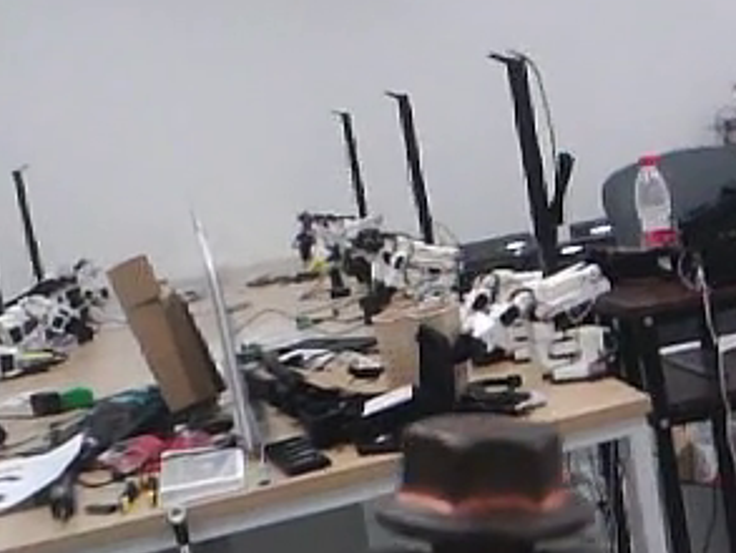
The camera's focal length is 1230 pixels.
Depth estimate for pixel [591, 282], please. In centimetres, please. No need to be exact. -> 212 cm
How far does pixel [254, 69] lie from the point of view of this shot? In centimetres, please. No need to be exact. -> 400 cm
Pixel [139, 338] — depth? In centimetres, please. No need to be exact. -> 236 cm
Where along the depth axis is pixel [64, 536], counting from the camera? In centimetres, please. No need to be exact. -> 176 cm
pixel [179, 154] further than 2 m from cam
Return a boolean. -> true
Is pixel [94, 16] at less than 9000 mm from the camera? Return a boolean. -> true
